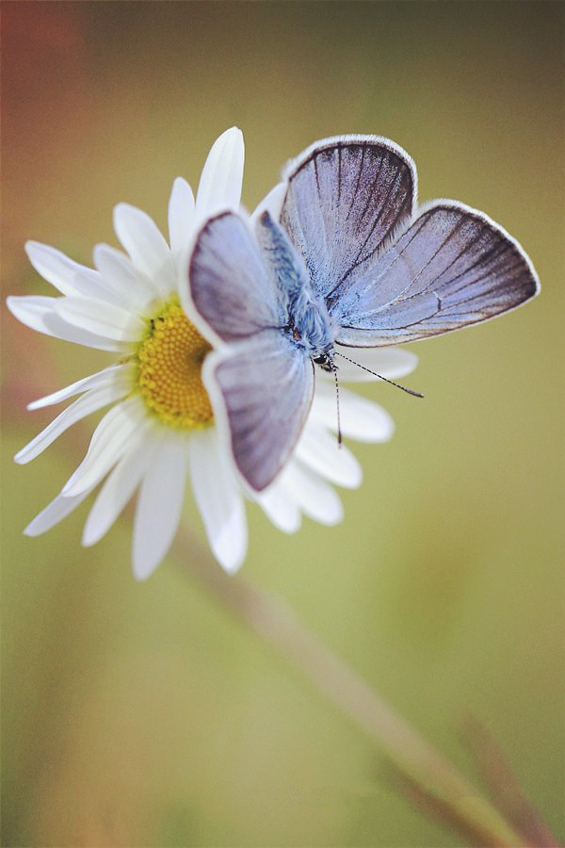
- Is the gap between the camera and the butterfly on flower at 335,285 smaller than 14 centimeters? Write 1 for yes and 0 for no.
- 1
- I need to know which is nearer the camera, the point at 332,422 or the point at 401,690.
- the point at 332,422
- The point at 367,636 and the butterfly on flower at 335,285: distance? Use centimetres.
- roughly 5.1 centimeters
